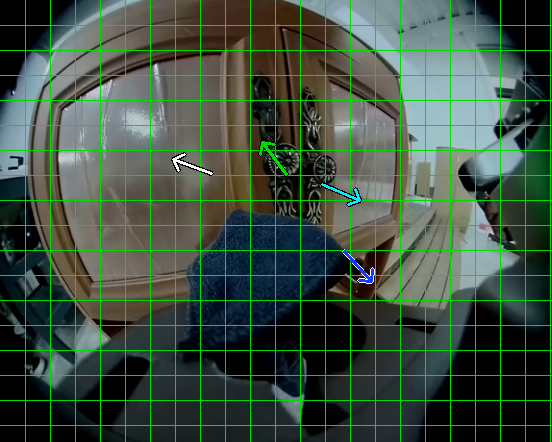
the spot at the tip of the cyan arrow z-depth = 15.6 cm.
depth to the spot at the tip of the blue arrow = 31.4 cm.
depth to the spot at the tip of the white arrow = 7.2 cm.
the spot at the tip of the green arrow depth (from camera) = 8.2 cm.
